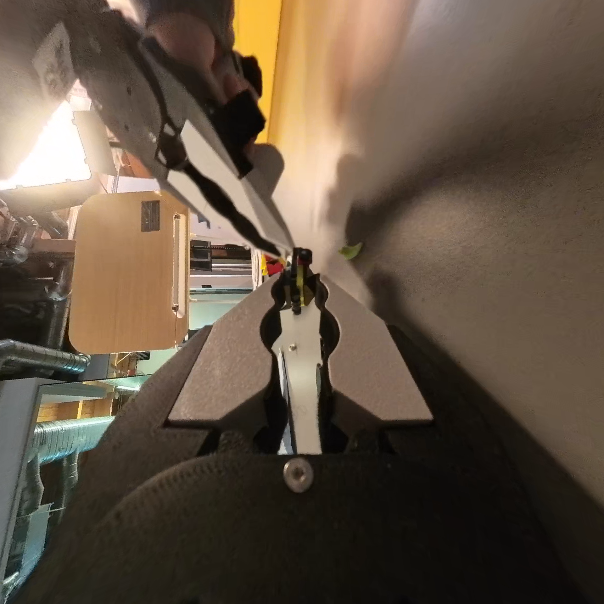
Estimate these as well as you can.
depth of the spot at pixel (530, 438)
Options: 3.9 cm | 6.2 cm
6.2 cm
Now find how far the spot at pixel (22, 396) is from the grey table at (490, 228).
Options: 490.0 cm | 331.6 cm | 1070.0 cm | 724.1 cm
331.6 cm
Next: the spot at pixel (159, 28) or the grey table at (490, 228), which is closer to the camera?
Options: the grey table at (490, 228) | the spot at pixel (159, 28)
the grey table at (490, 228)
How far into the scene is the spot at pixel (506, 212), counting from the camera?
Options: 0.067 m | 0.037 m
0.067 m
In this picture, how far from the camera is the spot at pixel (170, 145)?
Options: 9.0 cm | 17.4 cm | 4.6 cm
17.4 cm
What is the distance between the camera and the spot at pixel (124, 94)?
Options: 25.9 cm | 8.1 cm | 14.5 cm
14.5 cm
